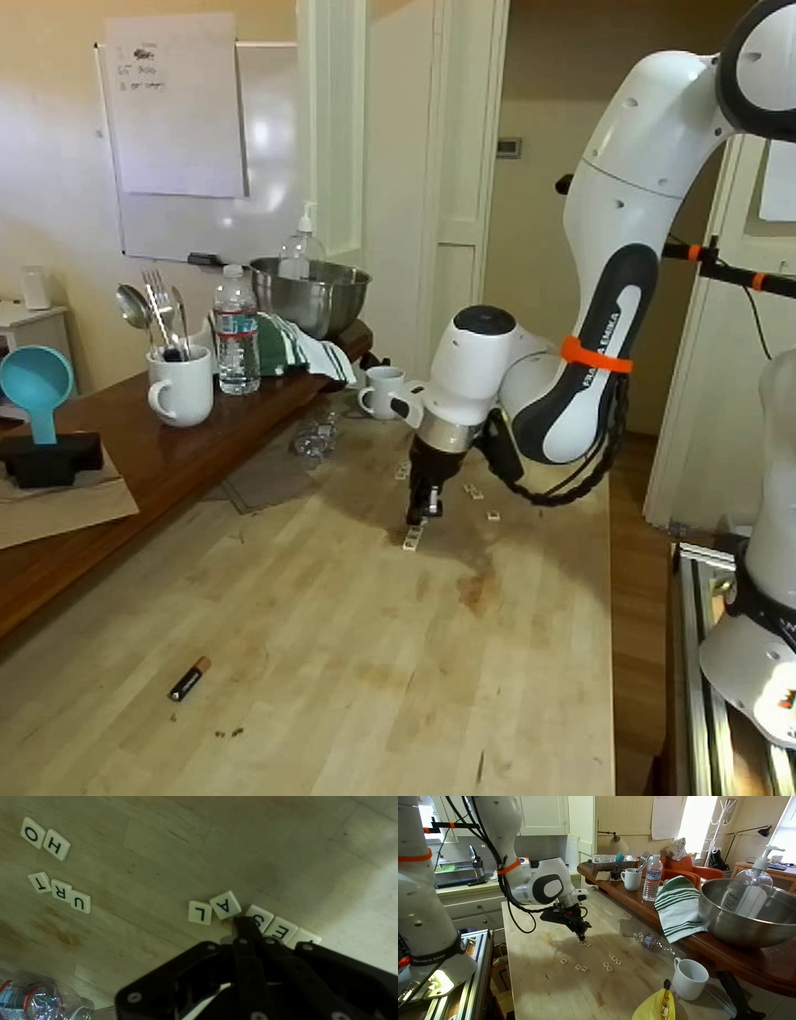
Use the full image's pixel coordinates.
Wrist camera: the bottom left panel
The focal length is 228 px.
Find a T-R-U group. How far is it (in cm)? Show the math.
Pixel: (61, 890)
Endpoints: (28, 876), (90, 907)
Size in pixels = sqrt((90 - 28)**2 + (907 - 876)**2) = 69 px
Real size ~ 6.4 cm
Distance = focal length * real size / size in pixels = 228 * 6.4 / 69 = 21.1 cm
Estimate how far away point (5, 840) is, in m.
0.201
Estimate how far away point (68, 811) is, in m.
0.172
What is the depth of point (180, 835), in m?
0.160
